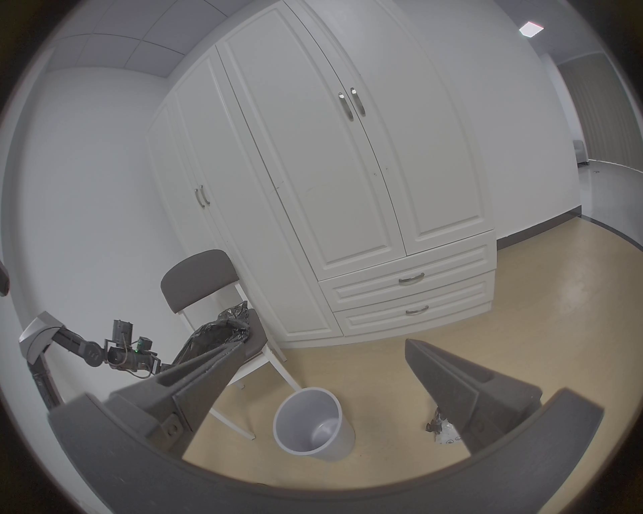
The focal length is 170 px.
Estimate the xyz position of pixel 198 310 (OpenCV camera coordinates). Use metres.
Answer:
(-0.931, 0.401, 1.114)

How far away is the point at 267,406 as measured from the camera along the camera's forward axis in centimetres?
69.4

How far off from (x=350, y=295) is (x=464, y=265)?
1.687 ft

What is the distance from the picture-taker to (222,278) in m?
0.777

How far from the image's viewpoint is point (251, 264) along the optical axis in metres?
0.847

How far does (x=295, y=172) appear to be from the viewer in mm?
620

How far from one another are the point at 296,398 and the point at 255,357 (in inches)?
8.09

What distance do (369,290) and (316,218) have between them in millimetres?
385

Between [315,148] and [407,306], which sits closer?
[315,148]

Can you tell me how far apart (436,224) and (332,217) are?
0.399 meters

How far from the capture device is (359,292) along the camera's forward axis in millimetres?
764

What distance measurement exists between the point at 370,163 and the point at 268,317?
0.943m

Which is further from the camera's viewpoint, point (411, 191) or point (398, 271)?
point (398, 271)

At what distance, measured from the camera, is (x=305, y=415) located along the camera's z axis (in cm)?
50.7

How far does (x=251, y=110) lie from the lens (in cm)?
54.6

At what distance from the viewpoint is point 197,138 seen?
0.635 meters

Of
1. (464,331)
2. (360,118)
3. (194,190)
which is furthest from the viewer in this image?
(194,190)

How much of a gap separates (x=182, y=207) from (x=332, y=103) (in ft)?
3.066

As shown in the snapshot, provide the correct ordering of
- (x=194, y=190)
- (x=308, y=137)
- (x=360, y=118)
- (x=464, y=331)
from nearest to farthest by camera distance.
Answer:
1. (x=360, y=118)
2. (x=308, y=137)
3. (x=464, y=331)
4. (x=194, y=190)

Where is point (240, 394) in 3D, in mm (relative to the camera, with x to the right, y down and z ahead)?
(-482, 813, 809)

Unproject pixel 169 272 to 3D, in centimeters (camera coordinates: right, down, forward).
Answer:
(-73.8, 7.0, 67.2)

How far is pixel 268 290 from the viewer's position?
889mm

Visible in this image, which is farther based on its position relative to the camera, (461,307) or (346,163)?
(461,307)
